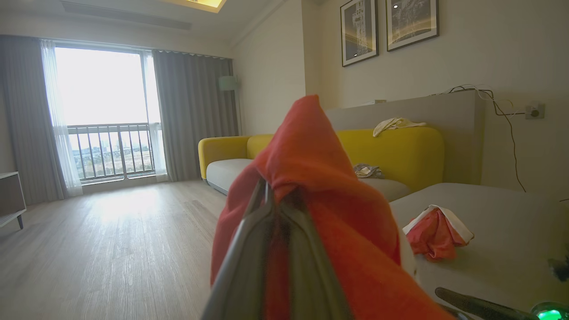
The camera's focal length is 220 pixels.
> Quick one: the yellow sofa @ column 400, row 151 or the spot at column 145, row 162, which is farther out from the camera?
The spot at column 145, row 162
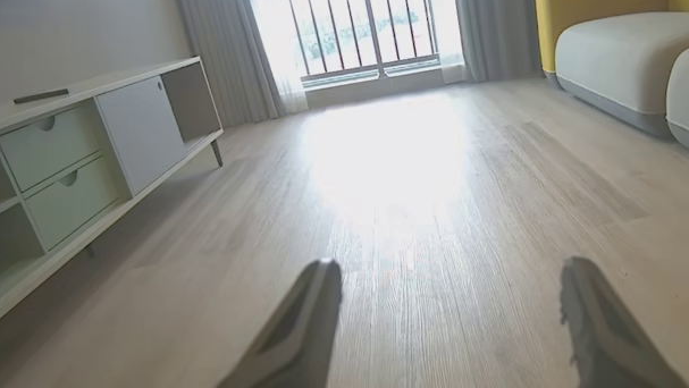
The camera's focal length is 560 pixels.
> Quick one: the spot at column 213, row 123 or the spot at column 429, row 238, which is farther out from the camera?
The spot at column 213, row 123
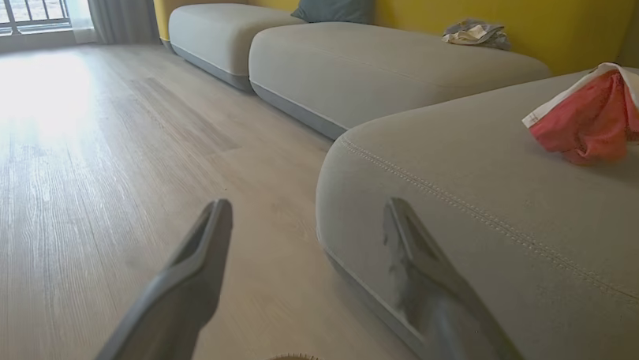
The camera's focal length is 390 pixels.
> Quick one: the spot at column 319, row 76 or the spot at column 631, row 186, which is farther out from the camera?
The spot at column 319, row 76
